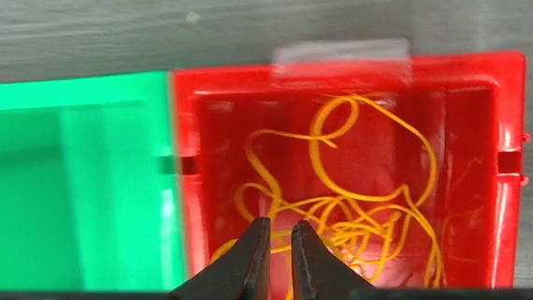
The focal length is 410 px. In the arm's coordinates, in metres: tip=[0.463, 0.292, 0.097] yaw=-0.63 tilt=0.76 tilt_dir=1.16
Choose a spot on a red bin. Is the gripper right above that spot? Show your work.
Red bin: at (458, 67)
Going straight down, the gripper lands at: (307, 195)
Offset right in the image: about 0.058 m
Offset up in the image: about 0.056 m
Image right, in the arm's axes = (cos(yaw), sin(yaw)) = (cos(-0.63), sin(-0.63)) = (0.808, -0.589)
Image up, in the arm's axes = (-sin(yaw), cos(yaw)) = (0.589, 0.808)
Move = offset right * image right + offset up * image up = 0.058 * (0.808, -0.589) + 0.056 * (0.589, 0.808) = (0.080, 0.011) m
Target = tip + move = (0.463, 0.292) + (0.080, 0.011) = (0.543, 0.303) m
Distance to move = sqrt(0.080^2 + 0.011^2) = 0.081 m
Lined up (within 0.02 m)? 0.081 >= 0.02, so no
